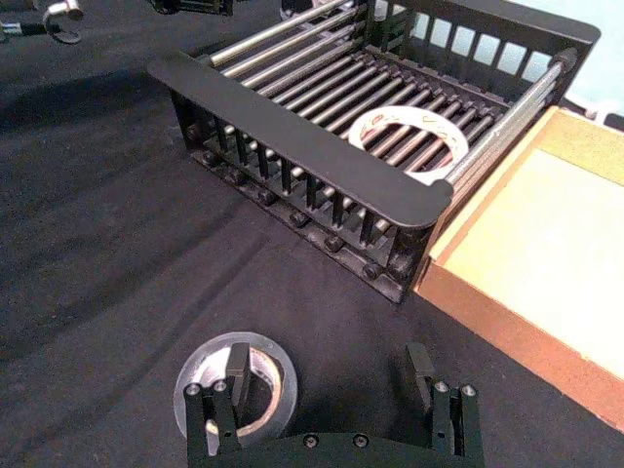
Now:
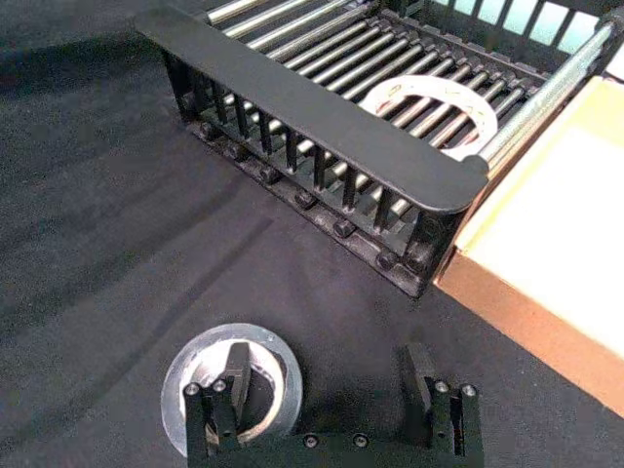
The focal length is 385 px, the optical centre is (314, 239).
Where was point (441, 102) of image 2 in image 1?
[419, 129]
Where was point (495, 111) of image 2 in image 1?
[467, 137]
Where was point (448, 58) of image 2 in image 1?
[425, 88]
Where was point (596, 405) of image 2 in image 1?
[555, 392]
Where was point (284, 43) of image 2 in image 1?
[278, 78]
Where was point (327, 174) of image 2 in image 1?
[318, 195]
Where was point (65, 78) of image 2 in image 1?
[77, 111]
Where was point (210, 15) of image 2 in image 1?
[212, 57]
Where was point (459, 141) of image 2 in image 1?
[436, 164]
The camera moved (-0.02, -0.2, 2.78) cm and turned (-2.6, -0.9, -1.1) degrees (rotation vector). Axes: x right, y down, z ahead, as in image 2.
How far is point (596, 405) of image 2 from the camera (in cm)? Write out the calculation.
Match in image 1: (555, 392)
Lens distortion: small
Without the rotation = (555, 392) rotated by (2.6, 0.9, 1.1) degrees = (556, 378)
Parallax in x = 556 − 596 = -40 px
Pixels from centre = 556 − 314 = 242 px
Depth = (focal length × move right − pixels from centre × move ahead) ÷ parallax = (385 × (-0.02) − 242 × 2.78) ÷ (-40) = (-7.7 − 672.76) ÷ (-40) = -680.46 ÷ (-40) = 17.0 cm
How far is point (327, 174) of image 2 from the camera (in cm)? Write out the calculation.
Match in image 1: (318, 195)
Lens distortion: small
Without the rotation = (318, 195) rotated by (2.6, 0.9, 1.1) degrees = (325, 177)
Parallax in y = 177 − 174 = 3 px, too small to triangulate
Depth ≈ 24.4 cm
